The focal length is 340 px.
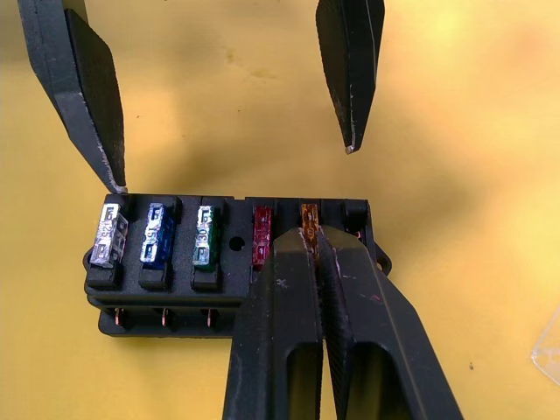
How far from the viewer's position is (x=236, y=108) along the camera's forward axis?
0.172 m

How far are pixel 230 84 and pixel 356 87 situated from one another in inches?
3.40

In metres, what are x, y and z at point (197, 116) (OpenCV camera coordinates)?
(-0.040, -0.044, 0.168)

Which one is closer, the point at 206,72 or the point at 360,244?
the point at 360,244

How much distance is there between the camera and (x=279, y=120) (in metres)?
0.170

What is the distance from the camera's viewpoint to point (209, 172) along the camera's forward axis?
155 millimetres

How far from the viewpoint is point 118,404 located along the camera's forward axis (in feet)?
0.367

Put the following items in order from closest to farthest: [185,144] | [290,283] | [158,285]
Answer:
1. [290,283]
2. [158,285]
3. [185,144]

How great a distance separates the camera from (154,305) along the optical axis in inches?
4.35

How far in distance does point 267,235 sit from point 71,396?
83 mm

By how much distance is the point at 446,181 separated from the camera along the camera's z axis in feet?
0.518

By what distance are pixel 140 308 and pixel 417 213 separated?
11.5cm

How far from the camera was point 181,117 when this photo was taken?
0.167 meters

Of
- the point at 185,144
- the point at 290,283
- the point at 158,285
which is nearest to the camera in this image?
the point at 290,283

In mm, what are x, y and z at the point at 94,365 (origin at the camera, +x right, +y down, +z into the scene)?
(-63, 54, 118)

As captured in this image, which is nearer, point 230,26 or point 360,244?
point 360,244

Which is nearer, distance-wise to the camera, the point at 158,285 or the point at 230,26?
the point at 158,285

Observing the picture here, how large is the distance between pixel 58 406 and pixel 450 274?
14.7 cm

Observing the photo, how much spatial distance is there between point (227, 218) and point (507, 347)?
0.113 m

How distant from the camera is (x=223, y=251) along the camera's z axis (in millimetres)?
115

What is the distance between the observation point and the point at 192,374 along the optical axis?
0.118 metres

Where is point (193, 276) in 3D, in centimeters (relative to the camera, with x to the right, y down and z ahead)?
(-2.7, 2.1, 10.9)

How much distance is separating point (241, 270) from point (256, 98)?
9.8 centimetres
